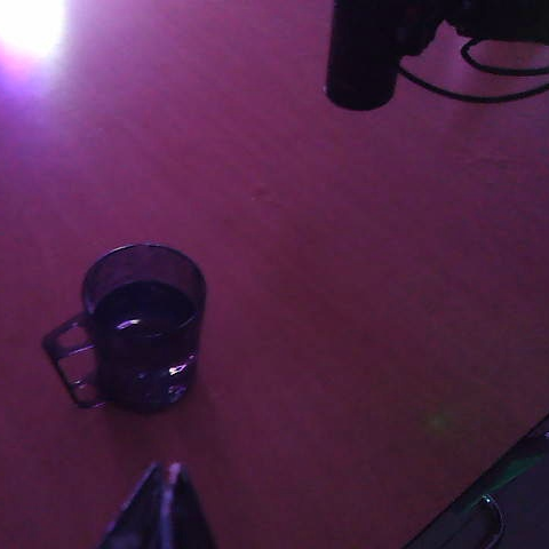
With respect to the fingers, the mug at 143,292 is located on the left.
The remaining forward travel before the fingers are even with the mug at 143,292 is 147 millimeters.
